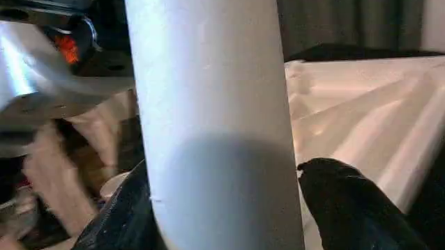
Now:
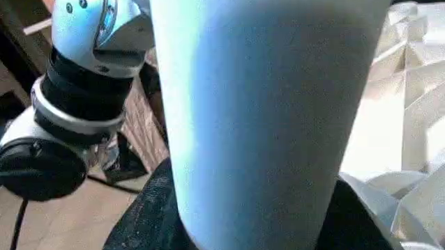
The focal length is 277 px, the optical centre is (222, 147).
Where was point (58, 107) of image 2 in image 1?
out of view
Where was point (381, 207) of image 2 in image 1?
hidden
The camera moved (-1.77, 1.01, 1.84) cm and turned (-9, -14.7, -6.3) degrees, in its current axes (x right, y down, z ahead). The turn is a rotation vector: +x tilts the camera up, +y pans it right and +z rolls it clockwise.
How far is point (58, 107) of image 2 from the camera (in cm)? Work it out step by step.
Same point in image 1: out of view, so can't triangulate
Depth ≈ 21.3 cm
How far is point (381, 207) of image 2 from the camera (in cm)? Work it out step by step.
Same point in image 1: hidden, so can't triangulate
Depth ≈ 24.5 cm
